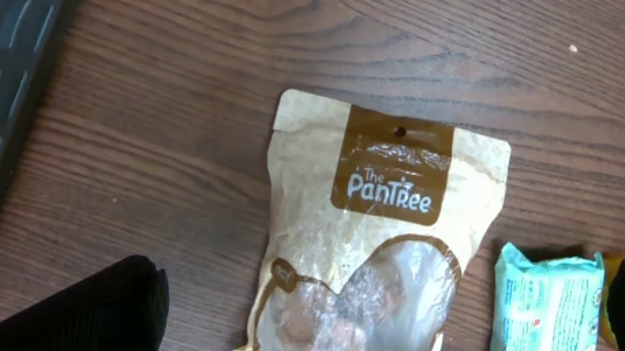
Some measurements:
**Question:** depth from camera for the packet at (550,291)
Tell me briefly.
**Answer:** Estimated at 11.4 in.

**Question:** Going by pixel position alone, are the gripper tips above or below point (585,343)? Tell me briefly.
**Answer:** The gripper tips appear above point (585,343) in the picture.

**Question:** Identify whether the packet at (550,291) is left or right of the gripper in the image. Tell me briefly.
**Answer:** The packet at (550,291)? right.

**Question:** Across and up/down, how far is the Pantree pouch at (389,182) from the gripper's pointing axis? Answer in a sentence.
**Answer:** It's 0.4 in right and 3.0 in down in the gripper's frame.

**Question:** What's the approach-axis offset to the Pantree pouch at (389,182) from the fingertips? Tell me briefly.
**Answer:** The Pantree pouch at (389,182): 6.2 in.

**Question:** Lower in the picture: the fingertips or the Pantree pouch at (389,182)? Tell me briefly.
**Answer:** In the picture, the fingertips appear lower than the Pantree pouch at (389,182).

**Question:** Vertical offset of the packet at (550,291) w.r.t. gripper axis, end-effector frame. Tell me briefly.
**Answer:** Approximately 6.0 in down.

